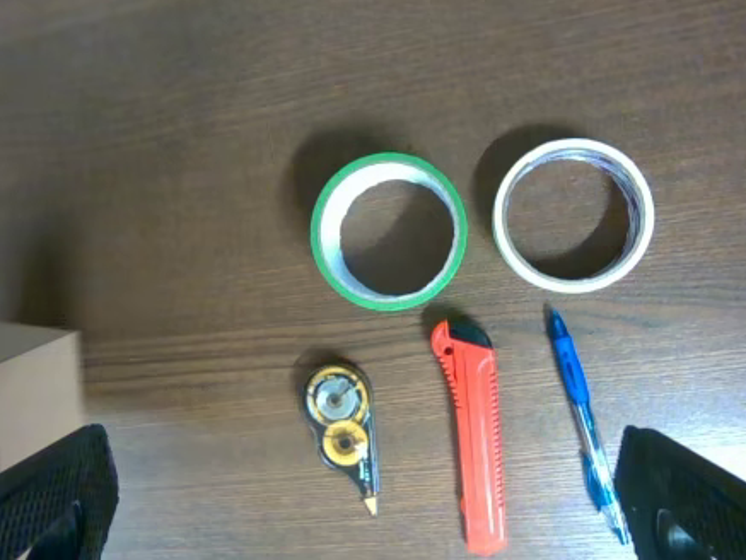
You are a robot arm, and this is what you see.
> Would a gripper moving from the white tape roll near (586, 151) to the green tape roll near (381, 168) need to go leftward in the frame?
Yes
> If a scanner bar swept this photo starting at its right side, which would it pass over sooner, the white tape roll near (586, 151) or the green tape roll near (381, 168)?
The white tape roll
